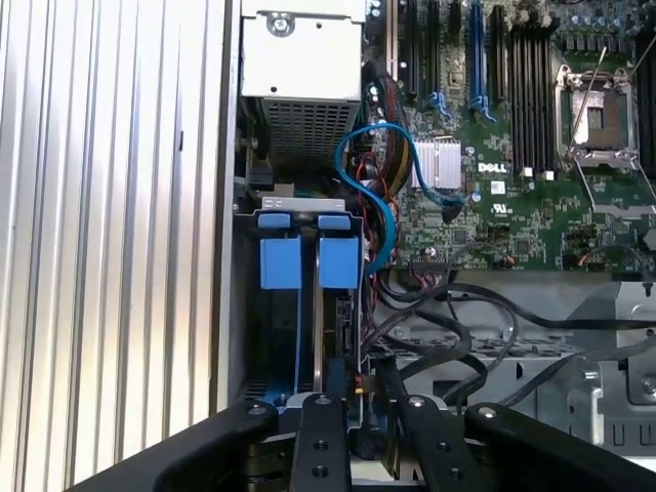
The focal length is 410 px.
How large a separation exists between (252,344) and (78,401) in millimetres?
157

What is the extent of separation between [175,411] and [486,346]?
10.22 inches

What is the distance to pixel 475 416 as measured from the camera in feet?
0.336

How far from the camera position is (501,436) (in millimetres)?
95

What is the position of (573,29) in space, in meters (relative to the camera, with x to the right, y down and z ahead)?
(0.230, -0.208, 0.375)

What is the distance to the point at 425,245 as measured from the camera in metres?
0.356

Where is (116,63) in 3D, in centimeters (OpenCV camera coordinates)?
(-18.8, -16.7, 35.7)

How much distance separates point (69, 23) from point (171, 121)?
125 millimetres

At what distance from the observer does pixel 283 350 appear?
34.4 centimetres

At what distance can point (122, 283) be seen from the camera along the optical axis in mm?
341

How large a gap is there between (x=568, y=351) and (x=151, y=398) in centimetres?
33.2

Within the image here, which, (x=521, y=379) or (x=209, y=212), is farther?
(x=209, y=212)

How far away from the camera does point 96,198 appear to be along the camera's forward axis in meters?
0.344

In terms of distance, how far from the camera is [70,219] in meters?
0.340

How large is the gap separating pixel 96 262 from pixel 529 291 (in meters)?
0.383

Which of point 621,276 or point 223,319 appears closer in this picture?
point 223,319

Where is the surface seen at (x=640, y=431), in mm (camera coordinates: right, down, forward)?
(215, 124, 276)

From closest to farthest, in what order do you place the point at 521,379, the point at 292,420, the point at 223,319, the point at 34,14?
1. the point at 292,420
2. the point at 223,319
3. the point at 521,379
4. the point at 34,14

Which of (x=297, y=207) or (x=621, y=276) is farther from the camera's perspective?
(x=621, y=276)

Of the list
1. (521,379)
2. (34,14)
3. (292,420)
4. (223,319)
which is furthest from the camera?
(34,14)

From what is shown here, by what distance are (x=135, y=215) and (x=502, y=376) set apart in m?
0.315

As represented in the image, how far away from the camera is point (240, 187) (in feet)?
0.721

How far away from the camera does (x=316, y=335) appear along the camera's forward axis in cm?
21.7
